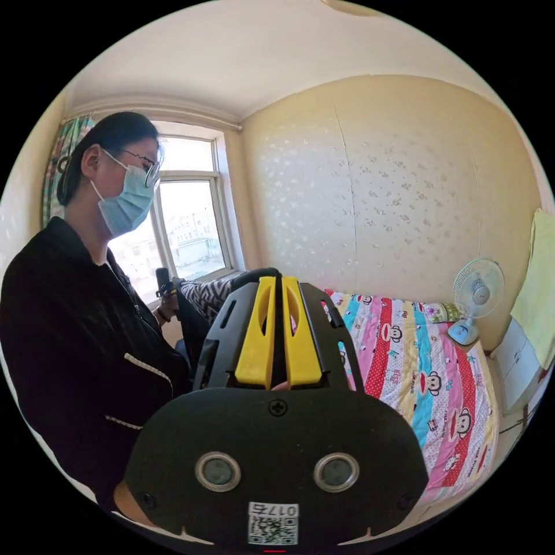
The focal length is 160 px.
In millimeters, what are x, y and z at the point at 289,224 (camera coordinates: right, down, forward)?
(130, -637, 1709)

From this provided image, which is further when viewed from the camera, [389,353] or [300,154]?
[300,154]

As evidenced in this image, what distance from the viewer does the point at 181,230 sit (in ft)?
4.930

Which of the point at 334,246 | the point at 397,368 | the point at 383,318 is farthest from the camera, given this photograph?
the point at 334,246

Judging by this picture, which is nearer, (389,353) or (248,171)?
(389,353)

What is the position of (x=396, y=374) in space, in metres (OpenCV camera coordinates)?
(0.621, 0.482, 0.636)

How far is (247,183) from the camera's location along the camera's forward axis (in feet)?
5.917

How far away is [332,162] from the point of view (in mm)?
1191

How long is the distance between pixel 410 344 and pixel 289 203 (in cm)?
165.3

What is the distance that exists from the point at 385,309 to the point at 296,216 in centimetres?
124.8

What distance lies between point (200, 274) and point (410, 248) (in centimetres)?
210.9

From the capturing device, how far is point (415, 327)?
908mm

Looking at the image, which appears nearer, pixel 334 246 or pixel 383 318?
pixel 383 318

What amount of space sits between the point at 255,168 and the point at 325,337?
2.168 meters

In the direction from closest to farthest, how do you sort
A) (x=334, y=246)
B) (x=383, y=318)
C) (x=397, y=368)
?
1. (x=397, y=368)
2. (x=383, y=318)
3. (x=334, y=246)

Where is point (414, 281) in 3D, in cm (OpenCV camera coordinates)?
(120.0, -1.5, 112.6)

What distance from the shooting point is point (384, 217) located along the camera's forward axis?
1127 mm

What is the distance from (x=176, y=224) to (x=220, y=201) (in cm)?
62.1

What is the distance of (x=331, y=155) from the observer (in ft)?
3.828

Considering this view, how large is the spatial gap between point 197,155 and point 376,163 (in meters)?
1.938

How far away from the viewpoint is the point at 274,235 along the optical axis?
74.17 inches

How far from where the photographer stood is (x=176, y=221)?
4.744 ft

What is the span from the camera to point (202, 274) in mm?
1747
